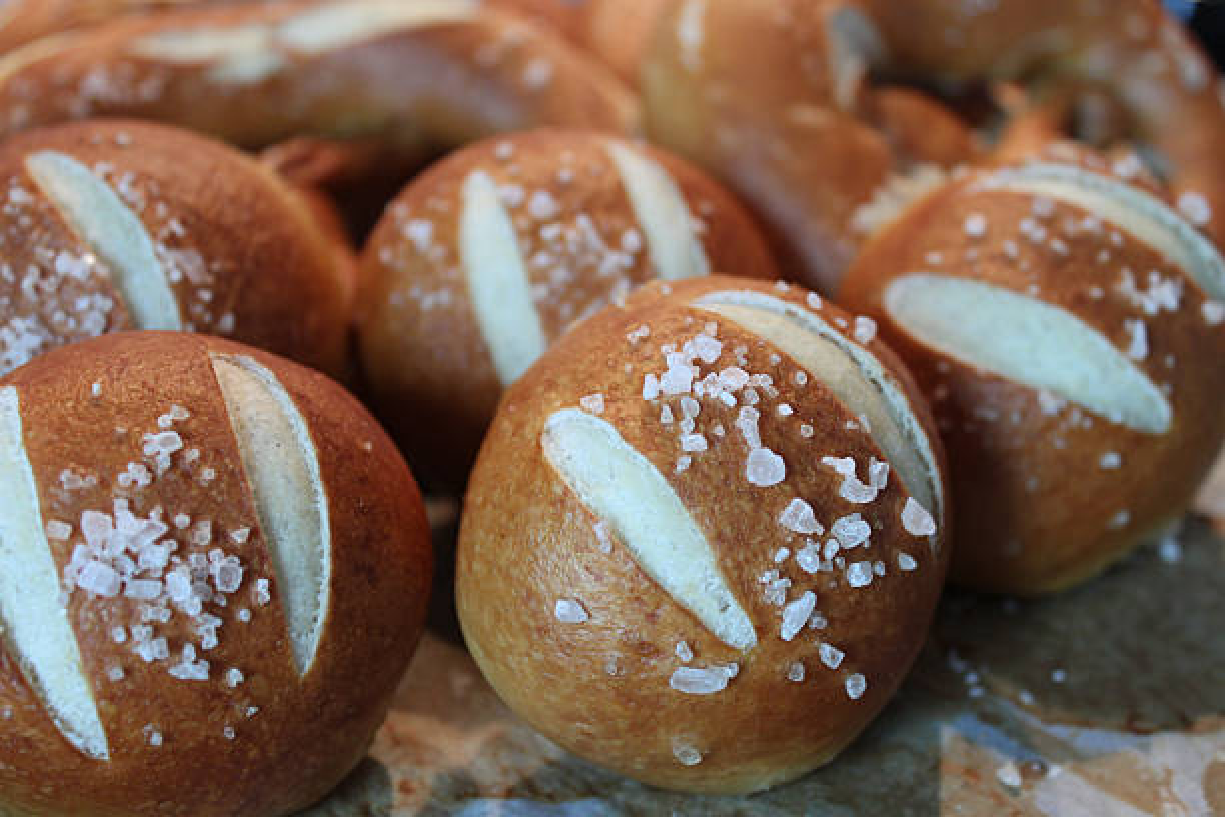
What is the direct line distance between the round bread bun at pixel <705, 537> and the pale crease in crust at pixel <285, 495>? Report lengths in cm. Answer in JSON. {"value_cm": 5.8}
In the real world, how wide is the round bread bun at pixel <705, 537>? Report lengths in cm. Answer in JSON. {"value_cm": 7.1}
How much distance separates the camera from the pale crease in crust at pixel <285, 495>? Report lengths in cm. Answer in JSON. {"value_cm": 22.0}
